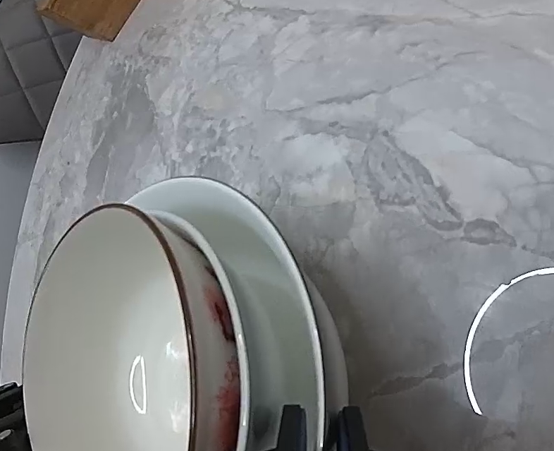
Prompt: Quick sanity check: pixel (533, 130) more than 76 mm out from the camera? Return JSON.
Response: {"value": true}

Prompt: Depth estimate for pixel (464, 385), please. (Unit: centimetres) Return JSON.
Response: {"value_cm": 11.7}

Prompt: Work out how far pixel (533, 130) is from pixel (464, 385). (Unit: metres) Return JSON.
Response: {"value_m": 0.088}

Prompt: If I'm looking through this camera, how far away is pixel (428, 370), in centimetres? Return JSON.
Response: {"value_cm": 12.6}

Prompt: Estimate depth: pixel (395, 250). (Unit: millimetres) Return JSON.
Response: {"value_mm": 145}

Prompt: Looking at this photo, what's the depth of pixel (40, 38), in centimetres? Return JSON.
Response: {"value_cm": 65.5}

